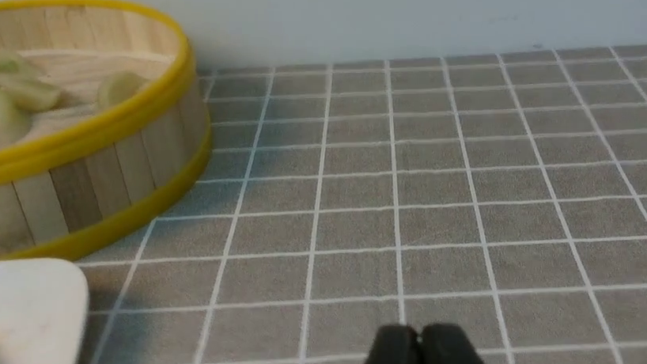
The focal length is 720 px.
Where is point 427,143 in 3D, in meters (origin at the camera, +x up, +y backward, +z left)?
(0.026, -0.482, -0.070)

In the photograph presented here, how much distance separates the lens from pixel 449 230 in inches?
15.68

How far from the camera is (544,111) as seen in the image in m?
0.504

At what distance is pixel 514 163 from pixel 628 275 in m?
0.120

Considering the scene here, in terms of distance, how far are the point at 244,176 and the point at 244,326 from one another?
0.138 meters

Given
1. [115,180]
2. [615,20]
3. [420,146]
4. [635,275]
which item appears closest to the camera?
[635,275]

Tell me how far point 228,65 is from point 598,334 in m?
0.400

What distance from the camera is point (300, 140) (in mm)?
503

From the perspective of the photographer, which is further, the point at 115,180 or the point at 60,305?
the point at 115,180

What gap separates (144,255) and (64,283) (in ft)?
0.193

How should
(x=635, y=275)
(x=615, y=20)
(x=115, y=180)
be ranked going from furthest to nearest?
1. (x=615, y=20)
2. (x=115, y=180)
3. (x=635, y=275)

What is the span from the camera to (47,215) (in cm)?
39.2

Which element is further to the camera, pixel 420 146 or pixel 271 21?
pixel 271 21

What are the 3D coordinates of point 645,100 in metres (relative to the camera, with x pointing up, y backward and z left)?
(0.059, -0.505, -0.234)

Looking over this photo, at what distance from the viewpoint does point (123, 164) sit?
409mm

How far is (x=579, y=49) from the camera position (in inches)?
23.22

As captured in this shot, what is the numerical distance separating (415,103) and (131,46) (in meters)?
0.221

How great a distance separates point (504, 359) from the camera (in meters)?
0.315

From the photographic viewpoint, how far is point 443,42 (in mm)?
597

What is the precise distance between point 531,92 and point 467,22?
94mm

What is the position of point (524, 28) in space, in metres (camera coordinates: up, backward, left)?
(0.128, -0.587, -0.167)

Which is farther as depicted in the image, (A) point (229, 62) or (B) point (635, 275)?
(A) point (229, 62)

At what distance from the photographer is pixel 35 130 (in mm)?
486
